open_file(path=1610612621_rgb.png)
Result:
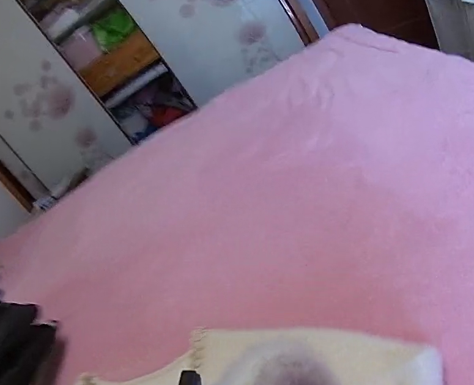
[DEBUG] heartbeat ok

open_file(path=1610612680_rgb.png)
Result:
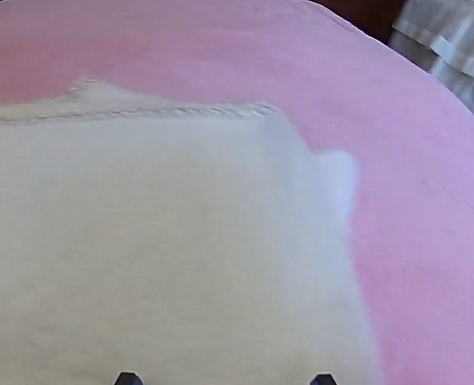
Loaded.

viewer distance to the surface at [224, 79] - 40 cm
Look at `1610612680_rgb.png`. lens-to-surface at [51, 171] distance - 20 cm
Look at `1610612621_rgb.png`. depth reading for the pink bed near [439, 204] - 35 cm
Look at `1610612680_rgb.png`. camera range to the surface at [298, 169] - 24 cm
